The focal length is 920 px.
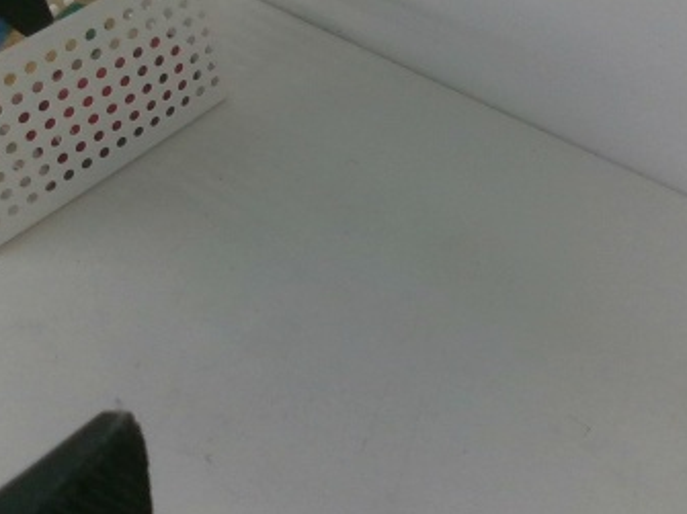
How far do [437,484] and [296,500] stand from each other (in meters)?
0.079

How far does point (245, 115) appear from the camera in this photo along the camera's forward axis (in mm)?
744

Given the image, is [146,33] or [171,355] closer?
[171,355]

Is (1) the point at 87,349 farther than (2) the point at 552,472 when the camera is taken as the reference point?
Yes

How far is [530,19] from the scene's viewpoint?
662 mm

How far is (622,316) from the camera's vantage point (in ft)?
1.944

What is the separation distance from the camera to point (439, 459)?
0.528 metres

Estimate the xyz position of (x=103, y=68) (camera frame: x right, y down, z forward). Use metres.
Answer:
(-0.160, -0.126, 0.622)

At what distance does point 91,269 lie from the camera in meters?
0.636

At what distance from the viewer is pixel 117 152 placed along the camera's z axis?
0.684 meters

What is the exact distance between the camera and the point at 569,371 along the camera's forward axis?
22.27 inches

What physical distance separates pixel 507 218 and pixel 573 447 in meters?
0.187

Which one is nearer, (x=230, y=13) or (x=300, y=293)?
(x=300, y=293)

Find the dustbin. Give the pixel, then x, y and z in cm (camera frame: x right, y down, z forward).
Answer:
(35, 93), at (-19.2, -10.3, 58.5)

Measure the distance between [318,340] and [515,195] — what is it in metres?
0.191

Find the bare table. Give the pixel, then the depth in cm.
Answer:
(405,277), 62.2 cm

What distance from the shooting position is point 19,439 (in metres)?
0.548

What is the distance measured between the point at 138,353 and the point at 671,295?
0.346 meters

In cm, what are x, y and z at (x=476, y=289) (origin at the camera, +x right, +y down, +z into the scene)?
(8.9, 2.2, 61.3)
